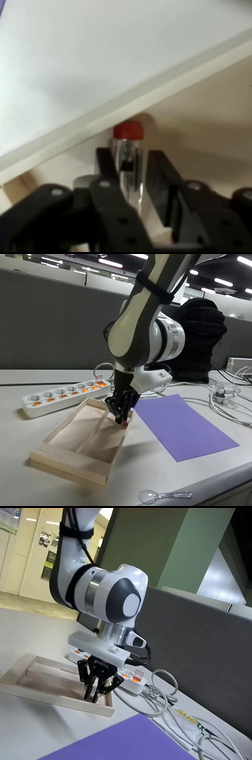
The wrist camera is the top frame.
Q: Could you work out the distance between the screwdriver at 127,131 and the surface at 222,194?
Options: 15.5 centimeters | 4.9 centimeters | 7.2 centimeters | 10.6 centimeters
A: 7.2 centimeters
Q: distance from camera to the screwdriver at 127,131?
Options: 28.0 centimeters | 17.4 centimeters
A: 17.4 centimeters
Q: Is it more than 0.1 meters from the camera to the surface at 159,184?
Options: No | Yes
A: Yes
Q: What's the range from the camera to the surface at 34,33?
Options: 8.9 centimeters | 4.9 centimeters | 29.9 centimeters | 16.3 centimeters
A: 16.3 centimeters
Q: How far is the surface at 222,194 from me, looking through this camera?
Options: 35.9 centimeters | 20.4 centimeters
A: 20.4 centimeters
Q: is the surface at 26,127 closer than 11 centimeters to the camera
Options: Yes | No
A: No
